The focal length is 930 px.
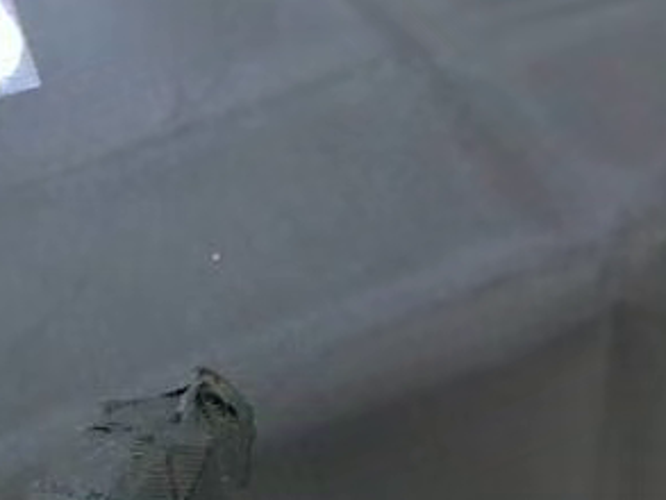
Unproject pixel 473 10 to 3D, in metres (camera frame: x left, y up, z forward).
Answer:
(-0.041, 0.068, 0.266)

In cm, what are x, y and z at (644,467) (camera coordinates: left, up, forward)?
(-8.7, -6.1, 24.6)

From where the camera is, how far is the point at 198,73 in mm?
255

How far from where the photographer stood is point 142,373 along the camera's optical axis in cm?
19.1

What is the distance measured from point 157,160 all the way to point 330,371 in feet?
0.242

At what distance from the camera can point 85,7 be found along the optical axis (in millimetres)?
279

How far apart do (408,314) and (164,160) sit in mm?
74

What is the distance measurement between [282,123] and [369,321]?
65mm

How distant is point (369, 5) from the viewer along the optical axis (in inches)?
10.66

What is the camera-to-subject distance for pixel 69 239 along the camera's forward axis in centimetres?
21.8

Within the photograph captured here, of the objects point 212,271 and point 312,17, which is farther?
point 312,17

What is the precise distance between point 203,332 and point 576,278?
8.2 cm

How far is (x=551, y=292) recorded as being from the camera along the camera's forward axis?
0.203 m

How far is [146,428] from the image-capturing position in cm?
8.9

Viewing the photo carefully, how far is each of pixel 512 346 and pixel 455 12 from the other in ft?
0.363

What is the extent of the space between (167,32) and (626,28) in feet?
0.419

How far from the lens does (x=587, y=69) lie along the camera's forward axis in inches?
9.68

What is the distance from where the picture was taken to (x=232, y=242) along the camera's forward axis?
21.4 cm

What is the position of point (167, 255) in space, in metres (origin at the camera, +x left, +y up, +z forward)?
(0.036, -0.002, 0.213)

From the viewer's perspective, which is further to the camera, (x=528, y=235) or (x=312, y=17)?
(x=312, y=17)
